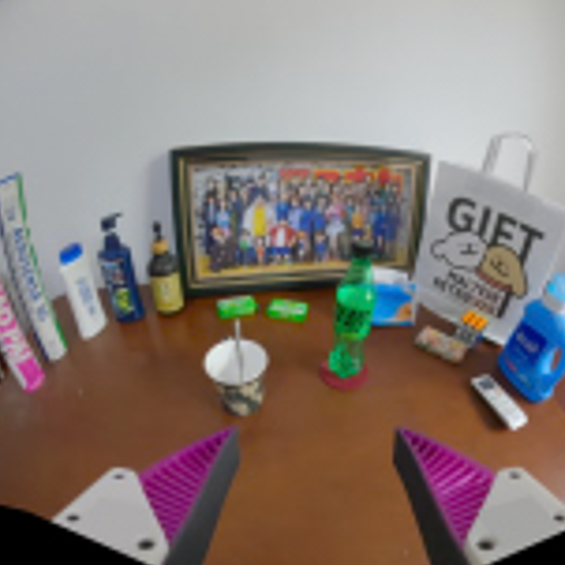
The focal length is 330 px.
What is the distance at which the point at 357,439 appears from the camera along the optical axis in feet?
1.48

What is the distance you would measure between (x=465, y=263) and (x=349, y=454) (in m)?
0.47

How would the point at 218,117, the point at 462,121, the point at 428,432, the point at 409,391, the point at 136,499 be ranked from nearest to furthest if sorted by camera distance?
the point at 136,499, the point at 428,432, the point at 409,391, the point at 218,117, the point at 462,121

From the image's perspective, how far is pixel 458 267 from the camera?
65.3 centimetres

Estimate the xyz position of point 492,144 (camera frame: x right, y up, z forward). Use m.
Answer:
(0.399, 0.286, 0.504)

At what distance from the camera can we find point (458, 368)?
57.3 cm

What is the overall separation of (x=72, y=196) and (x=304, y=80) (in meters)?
0.63

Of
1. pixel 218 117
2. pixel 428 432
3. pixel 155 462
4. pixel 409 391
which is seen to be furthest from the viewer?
pixel 218 117

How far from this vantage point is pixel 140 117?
63.7cm

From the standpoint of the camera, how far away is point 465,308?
663 mm

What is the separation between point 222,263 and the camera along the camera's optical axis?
77.1 cm

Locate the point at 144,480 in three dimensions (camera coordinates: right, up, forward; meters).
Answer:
(-0.052, -0.069, 0.094)

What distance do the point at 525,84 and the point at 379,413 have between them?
3.462ft

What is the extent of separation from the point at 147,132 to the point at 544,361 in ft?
3.18

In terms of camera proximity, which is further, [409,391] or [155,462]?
[409,391]

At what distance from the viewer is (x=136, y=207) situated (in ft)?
2.44

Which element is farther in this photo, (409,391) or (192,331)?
(192,331)

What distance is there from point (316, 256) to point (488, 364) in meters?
0.47

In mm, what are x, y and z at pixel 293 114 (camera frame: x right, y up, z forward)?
(17, 394, 693)

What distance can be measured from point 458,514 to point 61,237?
95.2 centimetres

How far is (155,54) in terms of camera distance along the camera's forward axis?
0.56 metres

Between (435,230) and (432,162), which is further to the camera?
(432,162)

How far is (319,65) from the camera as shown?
2.087 feet
